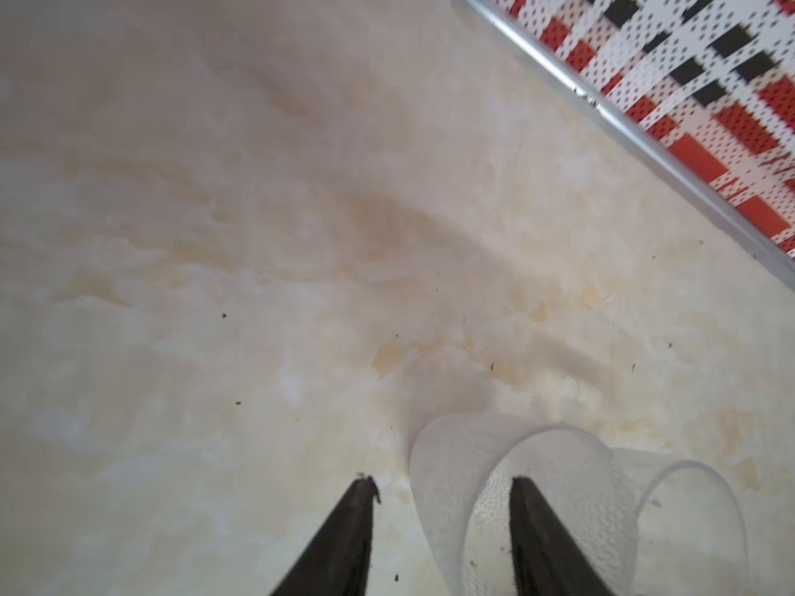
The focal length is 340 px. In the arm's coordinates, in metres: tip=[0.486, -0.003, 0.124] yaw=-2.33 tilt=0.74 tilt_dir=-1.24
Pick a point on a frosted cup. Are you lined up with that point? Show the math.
Frosted cup: pixel (626, 499)
Going straight down, the gripper lands at: (364, 431)
Offset right in the picture ≈ 0.085 m
Offset up in the picture ≈ -0.016 m
Picture right, in the arm's axes = (cos(yaw), sin(yaw)) = (cos(-2.33), sin(-2.33)) = (-0.688, -0.725)
Picture up, in the arm's axes = (-sin(yaw), cos(yaw)) = (0.725, -0.688)
Move = offset right · picture right + offset up · picture up = 0.085 · (-0.688, -0.725) + (-0.016) · (0.725, -0.688) = (-0.070, -0.051) m
Target = tip + move = (0.486, -0.003) + (-0.070, -0.051) = (0.416, -0.054) m
Distance to move = √((-0.070)² + (-0.051)²) = 0.087 m
Lined up (within 0.02 m)? 0.087 ≥ 0.02, so no
